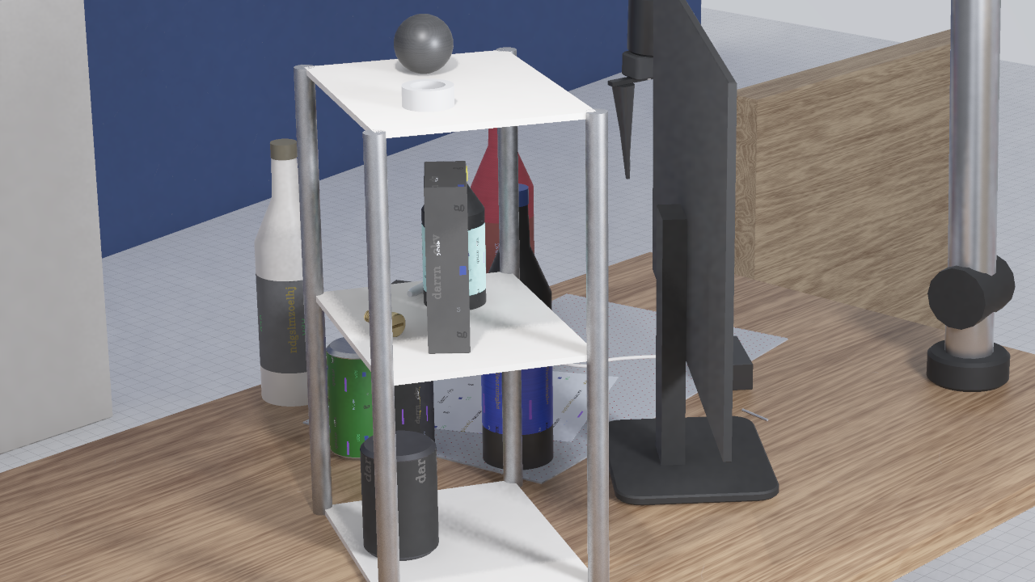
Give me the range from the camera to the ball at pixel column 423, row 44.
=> approx. 7.6 feet
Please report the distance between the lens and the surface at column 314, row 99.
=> approx. 7.9 feet
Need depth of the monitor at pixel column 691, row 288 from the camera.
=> approx. 8.3 feet
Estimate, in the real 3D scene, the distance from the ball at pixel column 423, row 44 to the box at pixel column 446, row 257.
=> approx. 0.7 feet
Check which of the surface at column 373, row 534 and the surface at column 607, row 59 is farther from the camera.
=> the surface at column 607, row 59
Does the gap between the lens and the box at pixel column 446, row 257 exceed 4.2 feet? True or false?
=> true
